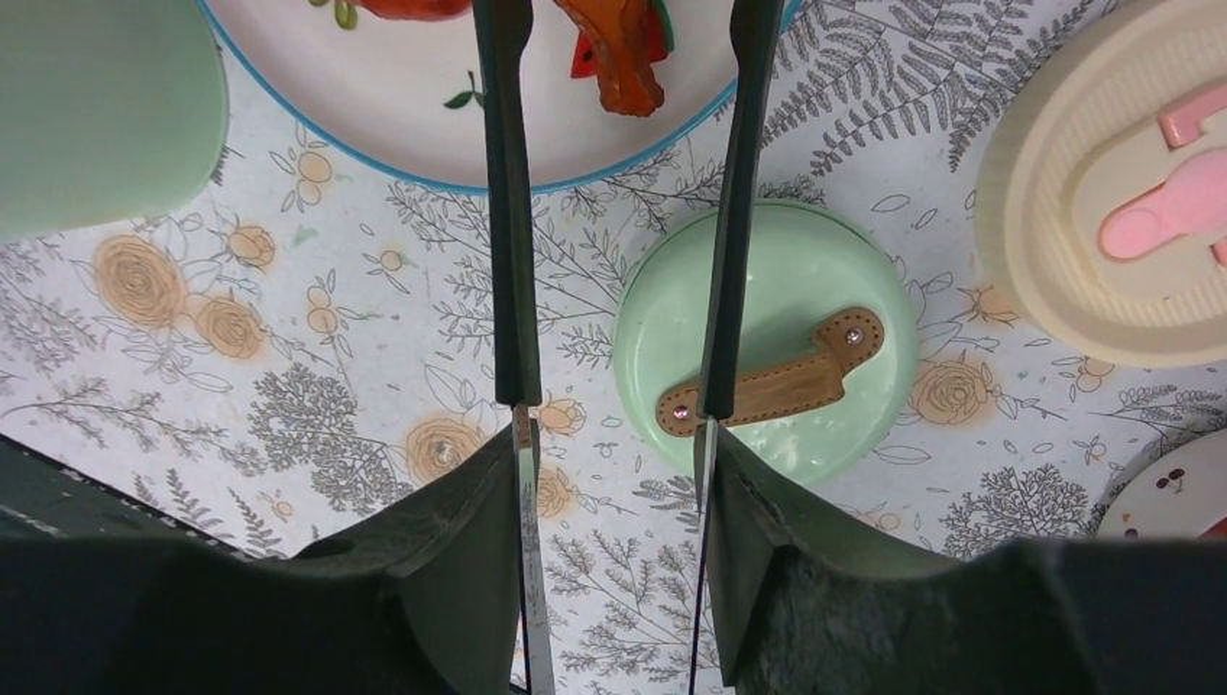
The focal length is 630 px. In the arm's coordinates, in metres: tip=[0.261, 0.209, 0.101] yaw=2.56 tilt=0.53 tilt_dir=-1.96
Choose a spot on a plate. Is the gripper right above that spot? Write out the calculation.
Plate: at (368, 80)
Where the gripper would land: (642, 333)
Gap right in the image ~ -0.094 m
Gap up in the image ~ 0.083 m
Image right, in the arm's axes = (cos(yaw), sin(yaw)) = (cos(2.56), sin(2.56)) = (-0.836, 0.549)
Image up, in the arm's axes = (-sin(yaw), cos(yaw)) = (-0.549, -0.836)
Move = gap right * image right + gap up * image up = -0.094 * (-0.836, 0.549) + 0.083 * (-0.549, -0.836) = (0.033, -0.121) m
Target = tip + move = (0.261, 0.209) + (0.033, -0.121) = (0.294, 0.088) m
Distance to move = sqrt(0.033**2 + (-0.121)**2) = 0.125 m
Lined up (within 0.02 m)? 0.125 >= 0.02, so no
